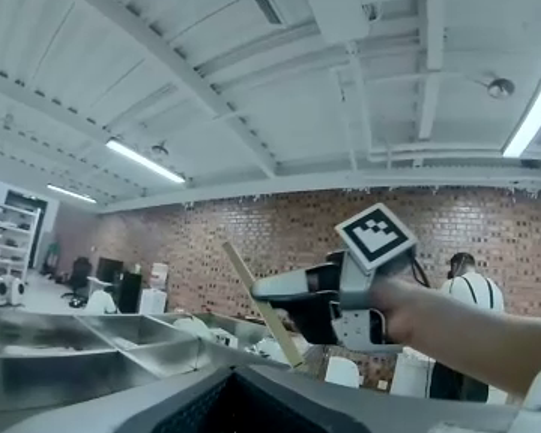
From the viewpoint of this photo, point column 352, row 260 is 23.7 centimeters away.
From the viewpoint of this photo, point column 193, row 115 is 224.5 centimeters away.
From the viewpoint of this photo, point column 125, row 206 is 404.9 centimeters away.
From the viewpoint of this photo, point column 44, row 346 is 27.6 centimeters away.
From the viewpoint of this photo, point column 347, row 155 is 274.6 centimeters away.
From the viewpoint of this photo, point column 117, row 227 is 415.2 centimeters away.
